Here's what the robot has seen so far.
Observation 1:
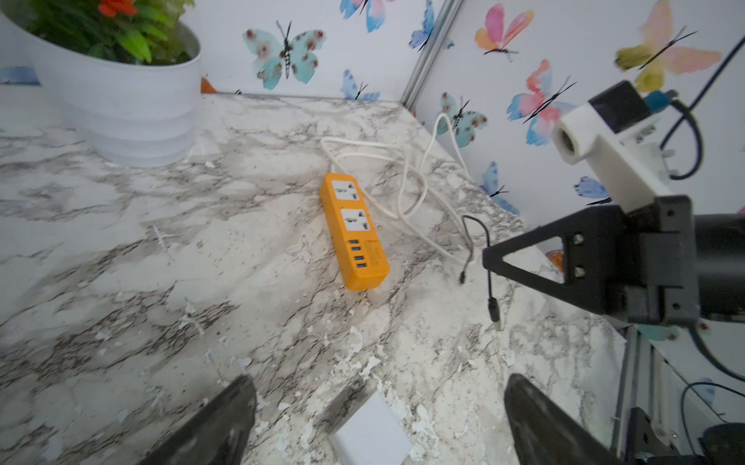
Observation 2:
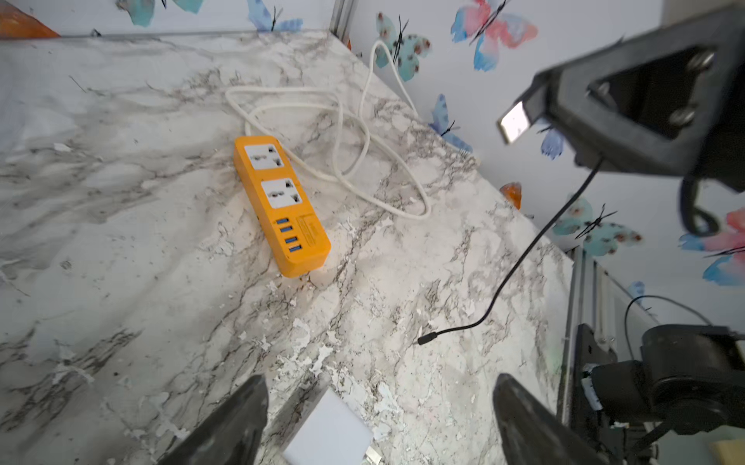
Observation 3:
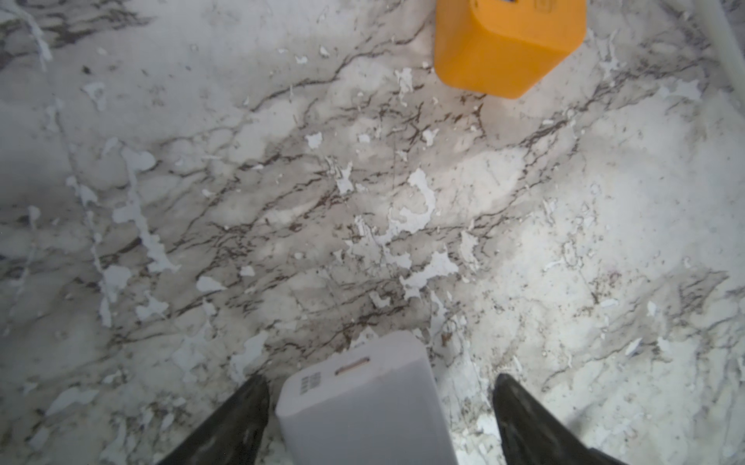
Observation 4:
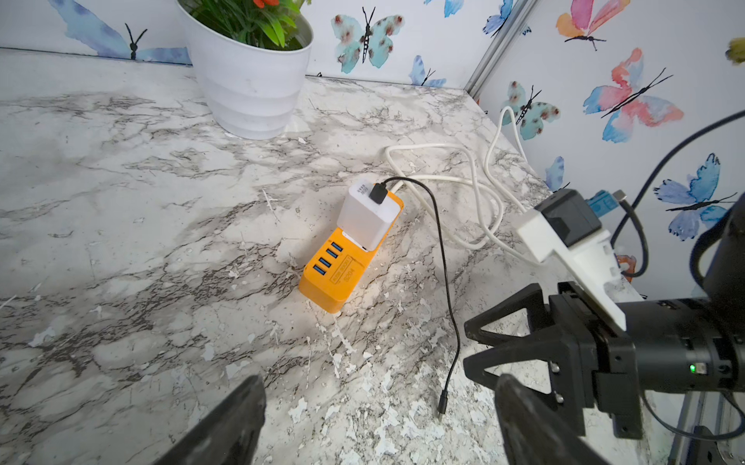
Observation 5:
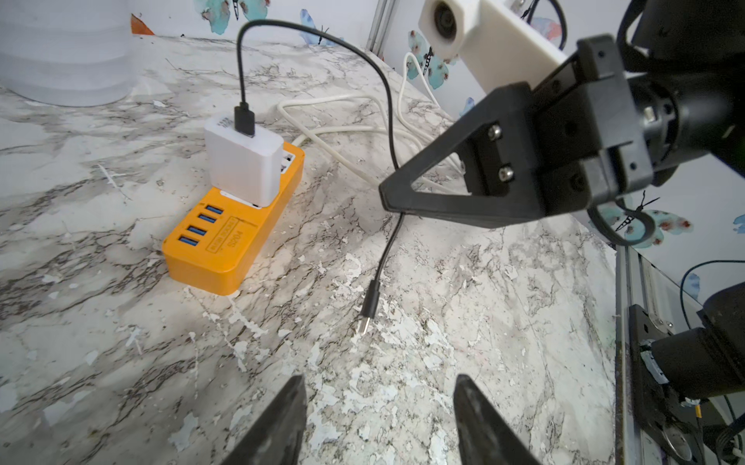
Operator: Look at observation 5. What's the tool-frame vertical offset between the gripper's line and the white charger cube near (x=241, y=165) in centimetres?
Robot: 4.5 cm up
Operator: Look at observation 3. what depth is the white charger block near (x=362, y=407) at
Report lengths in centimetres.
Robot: about 7.8 cm
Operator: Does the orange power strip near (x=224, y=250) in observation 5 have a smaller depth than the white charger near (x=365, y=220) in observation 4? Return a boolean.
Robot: true
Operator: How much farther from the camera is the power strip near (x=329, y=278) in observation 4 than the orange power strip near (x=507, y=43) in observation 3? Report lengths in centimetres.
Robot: 15.3 cm
